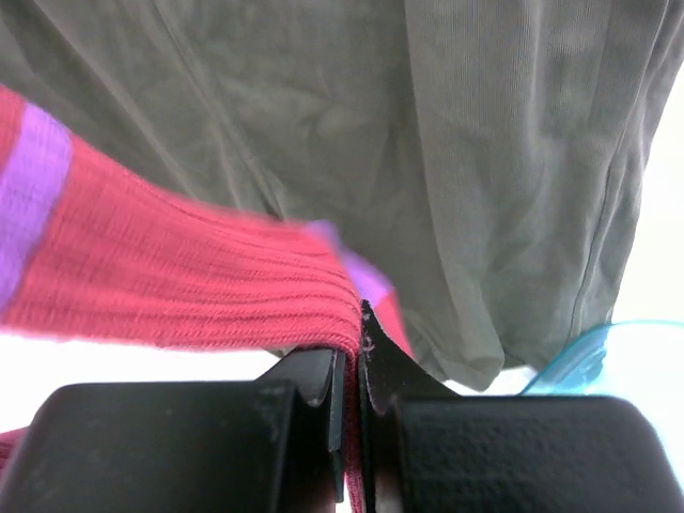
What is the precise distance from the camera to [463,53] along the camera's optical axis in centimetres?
14.9

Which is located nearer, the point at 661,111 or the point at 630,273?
the point at 661,111

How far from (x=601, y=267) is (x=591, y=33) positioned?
0.147 meters

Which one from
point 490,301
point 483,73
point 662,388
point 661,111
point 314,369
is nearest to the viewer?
point 314,369

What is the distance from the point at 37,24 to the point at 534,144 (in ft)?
0.745

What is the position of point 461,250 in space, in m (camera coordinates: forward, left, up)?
(0.224, -0.061, 0.004)

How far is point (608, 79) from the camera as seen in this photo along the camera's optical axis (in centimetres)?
15.6

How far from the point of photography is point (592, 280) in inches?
9.83

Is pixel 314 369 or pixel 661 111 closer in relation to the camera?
pixel 314 369

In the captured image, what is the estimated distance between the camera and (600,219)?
21.0 centimetres

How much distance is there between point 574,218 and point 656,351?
6.46 inches

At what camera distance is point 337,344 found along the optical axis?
0.102m

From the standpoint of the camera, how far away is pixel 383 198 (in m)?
0.251

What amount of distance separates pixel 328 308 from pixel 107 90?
0.183 m

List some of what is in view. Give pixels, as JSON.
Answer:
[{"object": "magenta sock", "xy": [182, 283]}]

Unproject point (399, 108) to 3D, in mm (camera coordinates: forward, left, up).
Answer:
(188, -23, 67)

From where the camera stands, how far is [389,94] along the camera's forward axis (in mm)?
182

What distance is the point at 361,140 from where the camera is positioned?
21.2 centimetres
